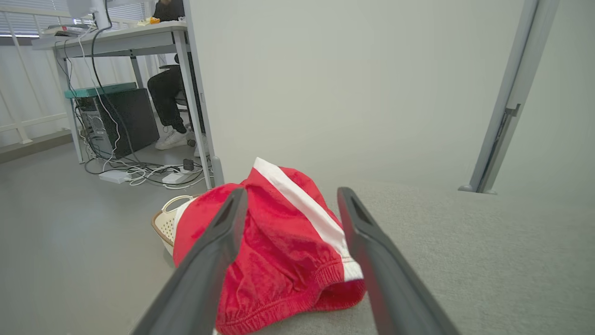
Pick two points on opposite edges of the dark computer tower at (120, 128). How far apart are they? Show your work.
Physical size ≈ 41.8 cm
Endpoints: (111, 93), (128, 154)
Size in the image = √((128 − 111)² + (154 − 93)²) = 63 px
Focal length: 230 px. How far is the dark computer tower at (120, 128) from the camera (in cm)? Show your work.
Depth = focal length × physical size / size in the image = 230 × 41.8 / 63 = 152.6 cm
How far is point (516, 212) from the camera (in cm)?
36.5
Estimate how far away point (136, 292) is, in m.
0.682
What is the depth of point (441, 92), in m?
0.648
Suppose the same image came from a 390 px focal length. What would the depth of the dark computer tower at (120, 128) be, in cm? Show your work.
Depth = focal length × physical size / size in the image = 390 × 41.8 / 63 = 258.8 cm
